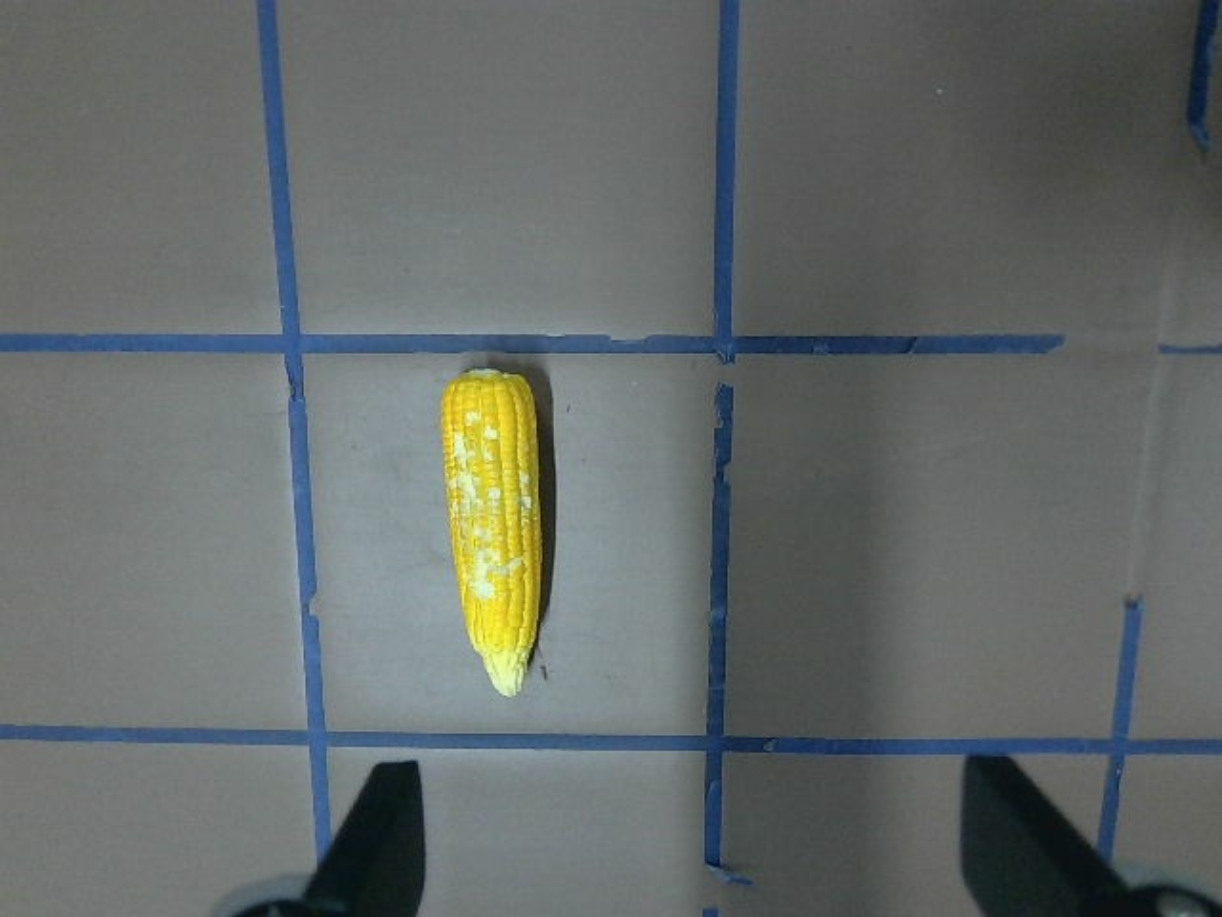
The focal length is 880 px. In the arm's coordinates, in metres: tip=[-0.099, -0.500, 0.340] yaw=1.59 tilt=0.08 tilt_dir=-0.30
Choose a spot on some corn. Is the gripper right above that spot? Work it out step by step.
Corn: pixel (489, 438)
Where the gripper would land: (653, 450)
Gap right in the image ≈ -0.085 m
Gap up in the image ≈ 0.015 m
Image right, in the arm's axes = (cos(yaw), sin(yaw)) = (cos(1.59), sin(1.59)) = (-0.019, 1.000)
Image up, in the arm's axes = (-sin(yaw), cos(yaw)) = (-1.000, -0.019)
Move = gap right * image right + gap up * image up = -0.085 * (-0.019, 1.000) + 0.015 * (-1.000, -0.019) = (-0.013, -0.085) m
Goal = tip + move = (-0.099, -0.500) + (-0.013, -0.085) = (-0.112, -0.585) m
Distance to move = sqrt((-0.013)^2 + (-0.085)^2) = 0.086 m
Lined up (within 0.02 m)? 0.086 >= 0.02, so no
